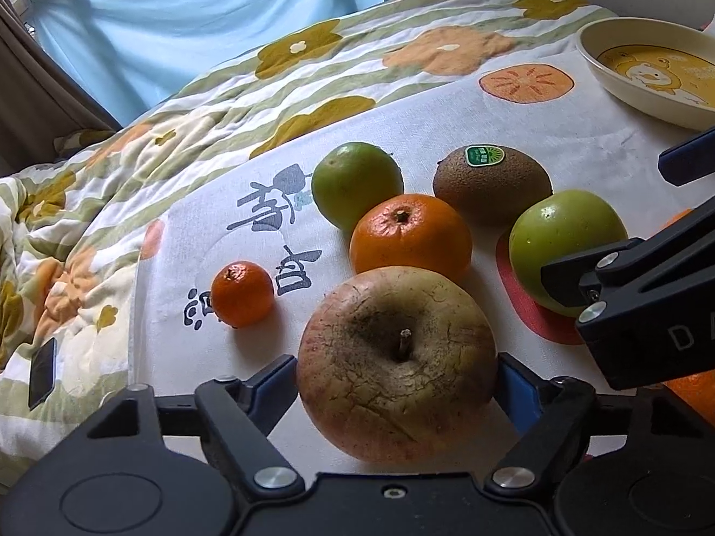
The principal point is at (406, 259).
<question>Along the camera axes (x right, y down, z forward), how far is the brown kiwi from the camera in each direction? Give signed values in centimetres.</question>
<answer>[5.0, -4.0, 19.9]</answer>
